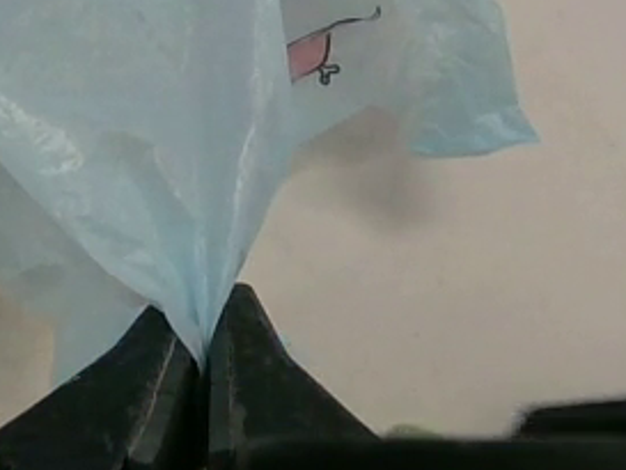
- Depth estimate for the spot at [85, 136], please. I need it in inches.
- 4.0 in
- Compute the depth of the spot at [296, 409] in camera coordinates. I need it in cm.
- 9.2 cm
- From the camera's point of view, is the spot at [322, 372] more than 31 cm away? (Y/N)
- Y
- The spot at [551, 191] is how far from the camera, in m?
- 0.550 m
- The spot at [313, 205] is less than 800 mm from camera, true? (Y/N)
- Y
